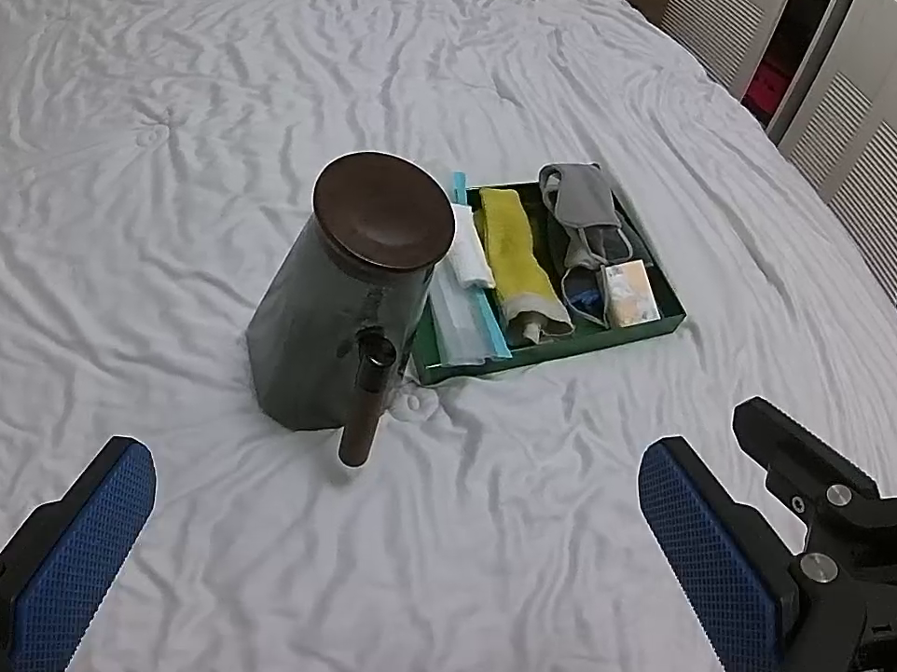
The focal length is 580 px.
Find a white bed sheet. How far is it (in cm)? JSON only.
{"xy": [452, 650], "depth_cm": 36.0}
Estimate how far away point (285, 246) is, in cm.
58.4
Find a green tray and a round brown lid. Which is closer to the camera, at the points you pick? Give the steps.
Green tray: pixel (551, 241), depth: about 59.6 cm
Round brown lid: pixel (379, 208), depth: about 33.6 cm
Compare the depths: 33.6 < 59.6
Answer: round brown lid
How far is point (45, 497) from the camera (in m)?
0.397
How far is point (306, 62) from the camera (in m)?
0.820
